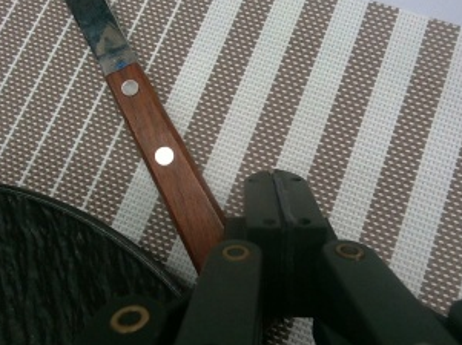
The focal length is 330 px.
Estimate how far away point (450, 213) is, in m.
0.108
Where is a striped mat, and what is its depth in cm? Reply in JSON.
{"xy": [407, 134], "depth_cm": 11.3}
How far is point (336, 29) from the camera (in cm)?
12.2
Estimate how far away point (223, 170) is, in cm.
11.4
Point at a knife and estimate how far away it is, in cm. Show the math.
Pixel: (161, 160)
Edges: (131, 133), (166, 116)
Span in pixels = √((166 − 131)² + (133 − 116)²) = 39 px
Actual span ≈ 1.2 cm
Distance from the camera = focal length × actual span / span in pixels = 330 × 1.2 / 39 = 10.2 cm
